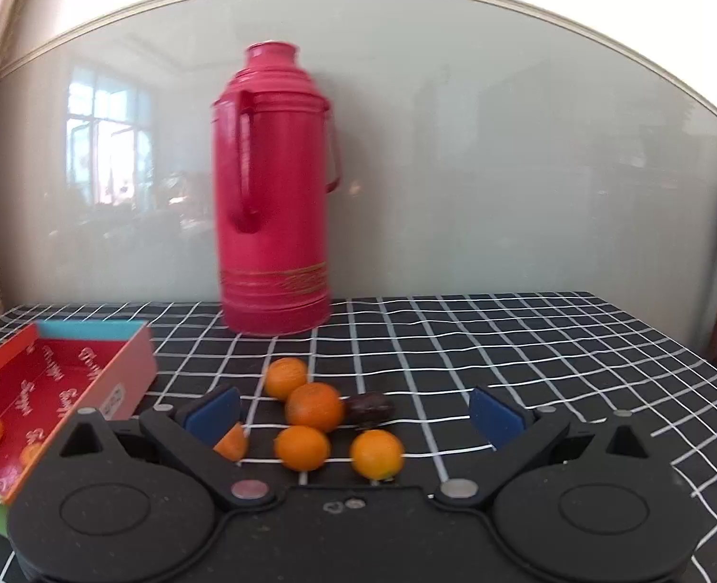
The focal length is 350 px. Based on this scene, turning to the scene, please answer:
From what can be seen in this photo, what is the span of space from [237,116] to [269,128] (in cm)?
4.1

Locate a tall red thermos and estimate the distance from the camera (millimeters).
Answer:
[274,194], 359 millimeters

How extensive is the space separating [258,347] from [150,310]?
0.226 m

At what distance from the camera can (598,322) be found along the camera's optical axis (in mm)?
434

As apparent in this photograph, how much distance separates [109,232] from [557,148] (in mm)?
770

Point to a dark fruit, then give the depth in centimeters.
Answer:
(369,409), 24.3 centimeters

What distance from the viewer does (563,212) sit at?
21.32 inches

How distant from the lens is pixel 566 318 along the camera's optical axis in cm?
45.2

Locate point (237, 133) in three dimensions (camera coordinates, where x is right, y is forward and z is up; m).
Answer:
(-0.117, 0.309, 0.156)

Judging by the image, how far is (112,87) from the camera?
0.412 m

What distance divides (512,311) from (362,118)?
0.354m

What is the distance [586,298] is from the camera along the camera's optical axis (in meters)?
0.536

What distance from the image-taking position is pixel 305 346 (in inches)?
14.80

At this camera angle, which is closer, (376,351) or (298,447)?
(298,447)

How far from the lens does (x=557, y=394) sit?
281mm

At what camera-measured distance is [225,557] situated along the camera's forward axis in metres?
0.037

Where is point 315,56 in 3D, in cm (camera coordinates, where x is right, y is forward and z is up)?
(-6.3, 44.1, 35.0)

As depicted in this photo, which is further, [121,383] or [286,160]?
[286,160]

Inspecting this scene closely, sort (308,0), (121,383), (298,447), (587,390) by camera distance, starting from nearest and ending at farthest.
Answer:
(298,447) → (121,383) → (587,390) → (308,0)

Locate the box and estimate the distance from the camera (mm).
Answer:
(122, 375), 230 mm
